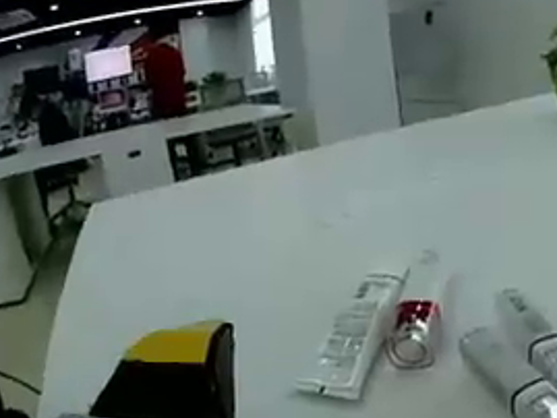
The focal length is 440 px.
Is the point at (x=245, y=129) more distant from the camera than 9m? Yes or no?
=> no
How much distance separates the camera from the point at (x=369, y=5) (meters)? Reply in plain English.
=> The camera's distance to the point at (x=369, y=5) comes out to 2.82m.
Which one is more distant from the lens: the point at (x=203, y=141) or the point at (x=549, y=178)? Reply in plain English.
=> Between the point at (x=203, y=141) and the point at (x=549, y=178), the object deeper in the scene is the point at (x=203, y=141).
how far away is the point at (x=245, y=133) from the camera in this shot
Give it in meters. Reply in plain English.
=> The camera depth at the point at (x=245, y=133) is 3.87m.
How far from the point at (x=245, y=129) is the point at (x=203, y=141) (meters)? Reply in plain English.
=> The direct distance between the point at (x=203, y=141) and the point at (x=245, y=129) works out to 0.42m.
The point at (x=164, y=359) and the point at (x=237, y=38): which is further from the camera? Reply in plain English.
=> Comparing the point at (x=164, y=359) with the point at (x=237, y=38), the object at greater depth is the point at (x=237, y=38).
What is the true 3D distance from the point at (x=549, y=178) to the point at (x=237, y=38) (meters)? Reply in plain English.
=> The estimated distance from the point at (x=237, y=38) to the point at (x=549, y=178) is 5.71m.
